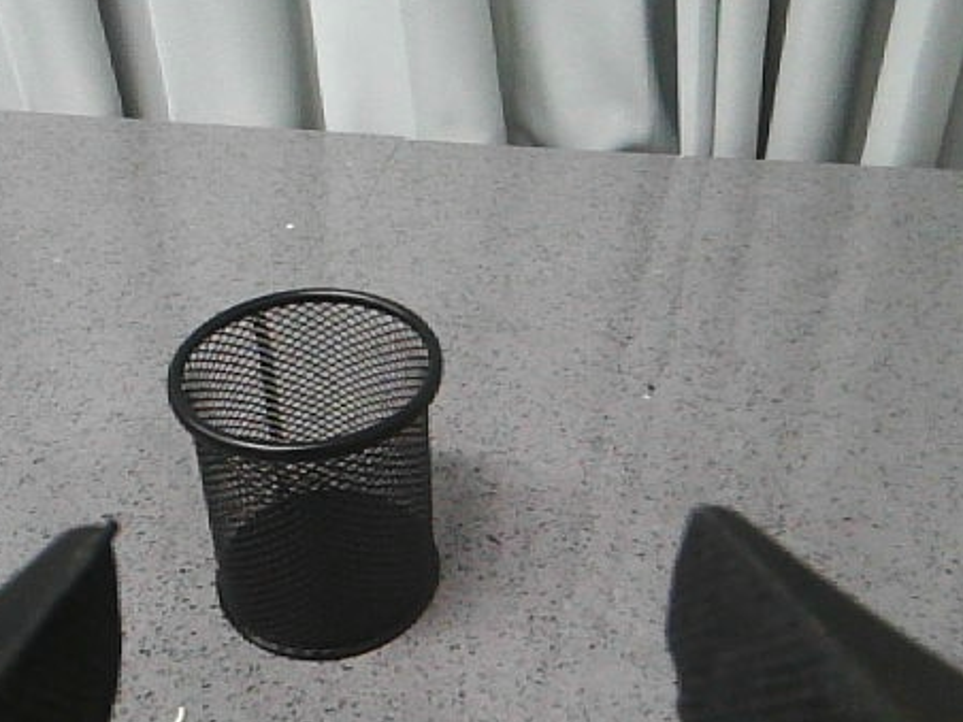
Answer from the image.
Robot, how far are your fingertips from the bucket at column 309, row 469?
19.4 cm
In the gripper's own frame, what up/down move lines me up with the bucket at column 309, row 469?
8.2 cm down
